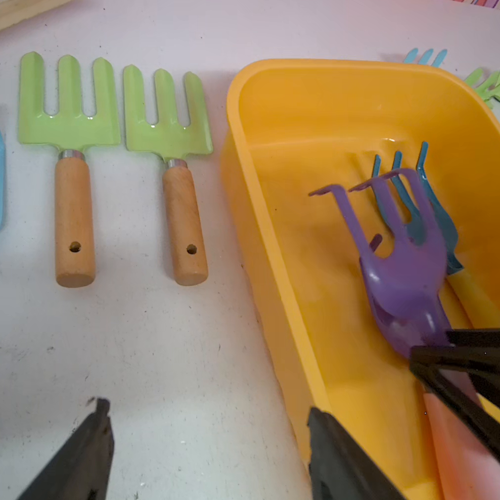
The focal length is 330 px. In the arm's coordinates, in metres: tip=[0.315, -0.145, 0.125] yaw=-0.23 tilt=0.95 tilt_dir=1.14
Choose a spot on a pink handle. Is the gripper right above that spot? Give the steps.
Pink handle: pixel (470, 457)
Spot straight below the gripper: (155, 425)
Error right in the picture ≈ 0.183 m
Error up in the picture ≈ -0.018 m
Picture right, in the arm's axes = (cos(yaw), sin(yaw)) = (cos(-0.23), sin(-0.23)) = (0.974, -0.228)
Picture up, in the arm's axes = (-sin(yaw), cos(yaw)) = (0.228, 0.974)
Move = error right × picture right + error up × picture up = 0.183 × (0.974, -0.228) + (-0.018) × (0.228, 0.974) = (0.174, -0.059) m
Target = tip + move = (0.315, -0.145) + (0.174, -0.059) = (0.489, -0.204) m
Distance to move = √(0.174² + (-0.059)²) = 0.184 m
Lined up (within 0.02 m)? 0.184 ≥ 0.02, so no
